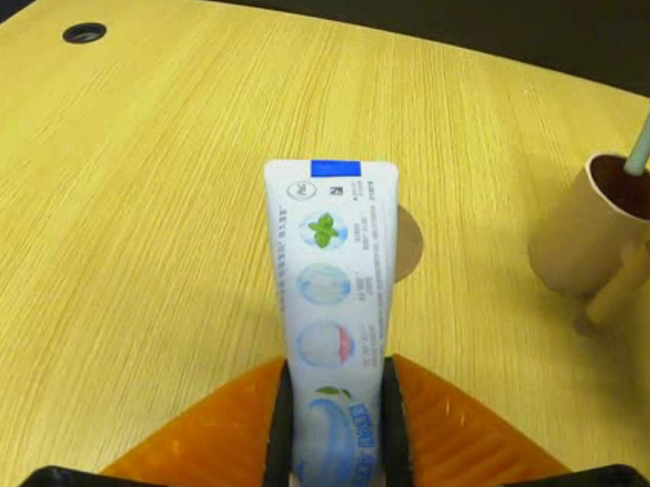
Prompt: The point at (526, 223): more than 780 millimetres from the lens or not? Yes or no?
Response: no

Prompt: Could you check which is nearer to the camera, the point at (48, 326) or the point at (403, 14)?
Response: point at (48, 326)

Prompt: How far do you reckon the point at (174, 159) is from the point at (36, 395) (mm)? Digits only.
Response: 225

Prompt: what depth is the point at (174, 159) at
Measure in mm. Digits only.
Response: 365

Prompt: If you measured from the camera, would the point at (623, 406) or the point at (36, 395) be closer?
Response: point at (36, 395)

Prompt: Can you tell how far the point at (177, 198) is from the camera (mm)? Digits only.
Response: 340

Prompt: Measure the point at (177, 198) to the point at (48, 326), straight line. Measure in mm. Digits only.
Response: 138

